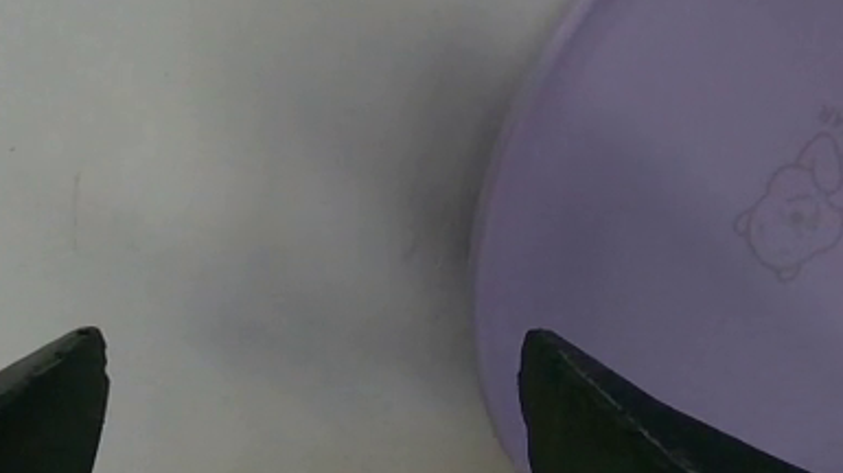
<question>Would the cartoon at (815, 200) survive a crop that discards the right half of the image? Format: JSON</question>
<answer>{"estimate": "no"}</answer>
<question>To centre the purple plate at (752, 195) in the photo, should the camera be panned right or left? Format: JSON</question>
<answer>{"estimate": "right"}</answer>
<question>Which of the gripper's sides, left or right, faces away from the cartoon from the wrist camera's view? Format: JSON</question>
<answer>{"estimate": "left"}</answer>
